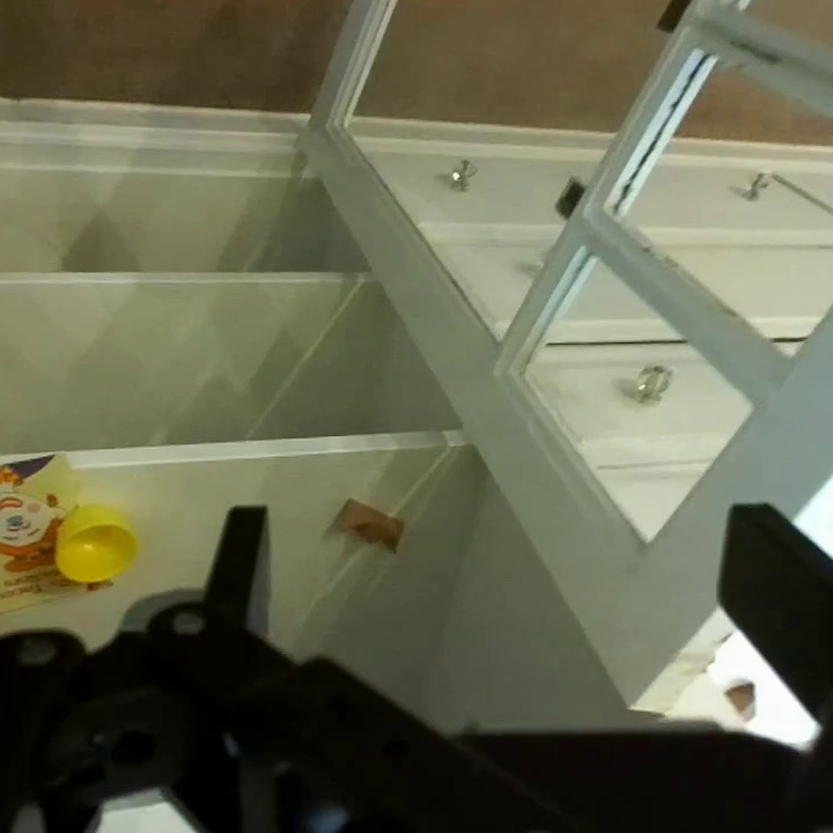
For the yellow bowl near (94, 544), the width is 0.06 meters.
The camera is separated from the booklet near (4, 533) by 0.63 meters.
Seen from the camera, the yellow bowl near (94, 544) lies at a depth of 0.63 meters.
